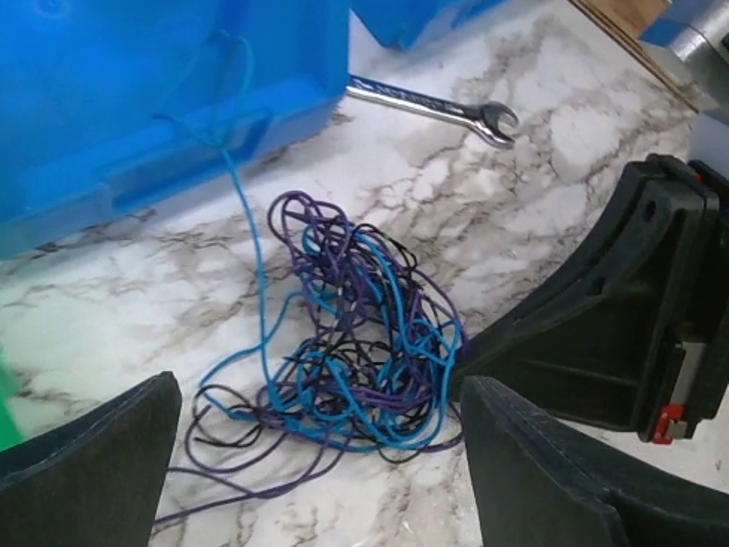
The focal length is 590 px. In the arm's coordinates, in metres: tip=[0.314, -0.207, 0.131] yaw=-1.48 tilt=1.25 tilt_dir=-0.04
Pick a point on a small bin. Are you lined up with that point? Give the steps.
Small bin: pixel (73, 81)
Going straight down, the gripper lands at: (234, 450)
Offset right in the picture ≈ -0.086 m
Offset up in the picture ≈ 0.157 m
Picture right, in the arm's axes = (cos(yaw), sin(yaw)) = (cos(-1.48), sin(-1.48)) = (0.091, -0.996)
Picture up, in the arm's axes = (-sin(yaw), cos(yaw)) = (0.996, 0.091)
Move = offset right × picture right + offset up × picture up = -0.086 × (0.091, -0.996) + 0.157 × (0.996, 0.091) = (0.149, 0.100) m
New position = tip + move = (0.314, -0.207) + (0.149, 0.100) = (0.463, -0.107) m
Length of the move = √(0.149² + 0.100²) = 0.179 m
Lined up (within 0.02 m)? 0.179 ≥ 0.02, so no
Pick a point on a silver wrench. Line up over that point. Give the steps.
Silver wrench: pixel (488, 118)
Going straight down, the gripper lands at: (234, 450)
Offset right in the picture ≈ 0.138 m
Offset up in the picture ≈ 0.203 m
Picture right, in the arm's axes = (cos(yaw), sin(yaw)) = (cos(-1.48), sin(-1.48)) = (0.091, -0.996)
Picture up, in the arm's axes = (-sin(yaw), cos(yaw)) = (0.996, 0.091)
Move = offset right × picture right + offset up × picture up = 0.138 × (0.091, -0.996) + 0.203 × (0.996, 0.091) = (0.215, -0.119) m
New position = tip + move = (0.314, -0.207) + (0.215, -0.119) = (0.529, -0.326) m
Length of the move = √(0.215² + (-0.119)²) = 0.246 m
Lined up before moving (within 0.02 m)? 0.246 ≥ 0.02, so no
